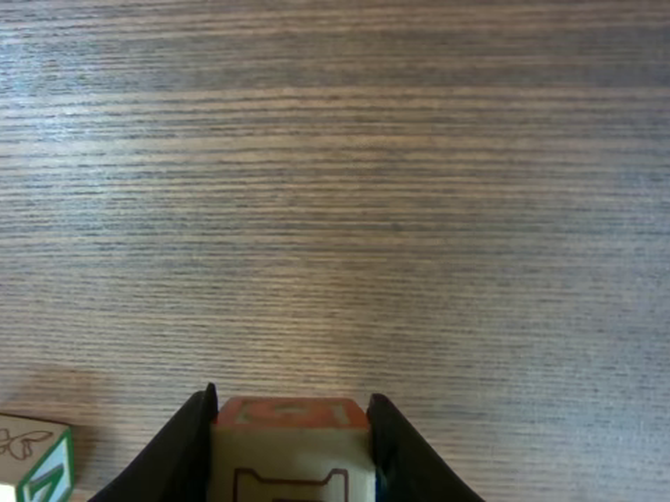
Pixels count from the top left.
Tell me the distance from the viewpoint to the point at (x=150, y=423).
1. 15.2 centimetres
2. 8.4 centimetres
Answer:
1.
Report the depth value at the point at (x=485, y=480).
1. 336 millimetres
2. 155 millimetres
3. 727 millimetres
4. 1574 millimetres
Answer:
2.
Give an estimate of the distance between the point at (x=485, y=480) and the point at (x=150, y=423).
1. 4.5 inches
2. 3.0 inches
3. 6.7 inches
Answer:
1.
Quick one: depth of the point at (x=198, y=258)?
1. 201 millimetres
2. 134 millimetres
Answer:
2.
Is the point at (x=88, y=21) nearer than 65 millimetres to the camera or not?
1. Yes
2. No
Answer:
2.
